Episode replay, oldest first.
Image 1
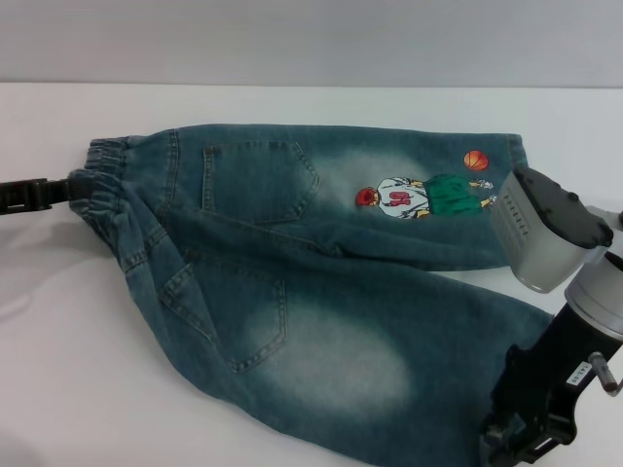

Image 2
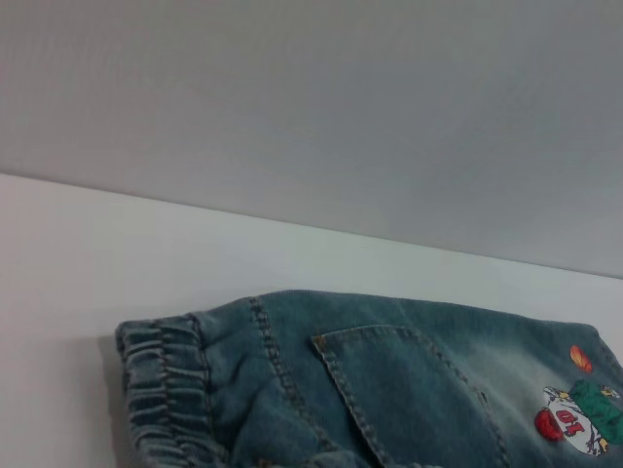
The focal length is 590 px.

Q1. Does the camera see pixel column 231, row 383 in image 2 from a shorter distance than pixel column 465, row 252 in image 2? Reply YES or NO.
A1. YES

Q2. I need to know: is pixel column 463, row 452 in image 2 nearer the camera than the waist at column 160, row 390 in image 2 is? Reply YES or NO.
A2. NO

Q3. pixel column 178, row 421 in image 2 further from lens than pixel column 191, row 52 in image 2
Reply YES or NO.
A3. NO

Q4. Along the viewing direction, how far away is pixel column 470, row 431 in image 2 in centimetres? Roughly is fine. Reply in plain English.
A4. I'd estimate 38 centimeters.

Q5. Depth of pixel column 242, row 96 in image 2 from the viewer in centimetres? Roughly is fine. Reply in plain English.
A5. 36 centimeters, roughly.

